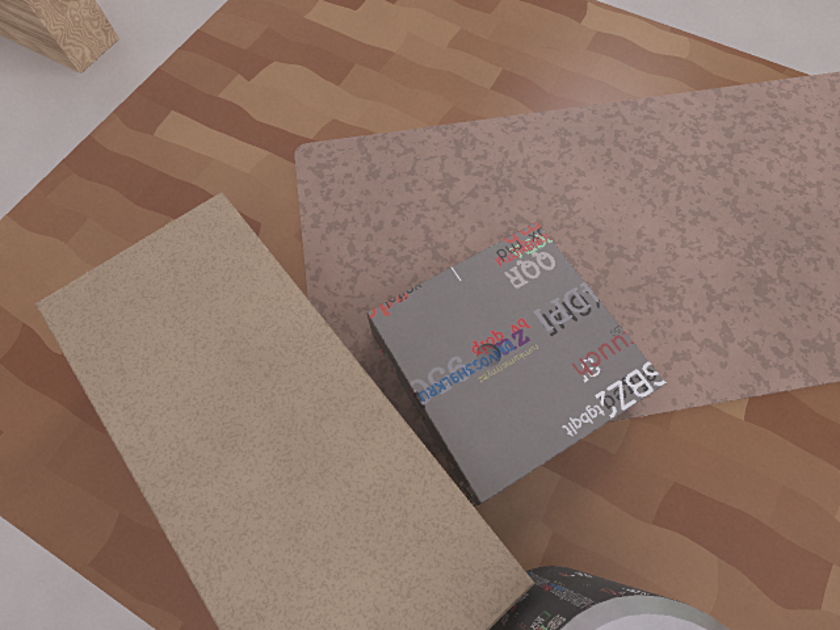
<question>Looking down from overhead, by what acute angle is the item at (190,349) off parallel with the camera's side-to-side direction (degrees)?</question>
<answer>51</answer>
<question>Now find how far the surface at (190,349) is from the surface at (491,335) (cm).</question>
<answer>14</answer>
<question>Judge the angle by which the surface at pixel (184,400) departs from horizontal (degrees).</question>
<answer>0</answer>
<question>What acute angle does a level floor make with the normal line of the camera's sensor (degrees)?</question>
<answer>67</answer>
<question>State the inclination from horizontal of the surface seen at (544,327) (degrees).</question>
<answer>0</answer>
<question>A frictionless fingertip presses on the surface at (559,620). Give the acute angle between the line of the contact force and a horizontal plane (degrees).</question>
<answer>1</answer>
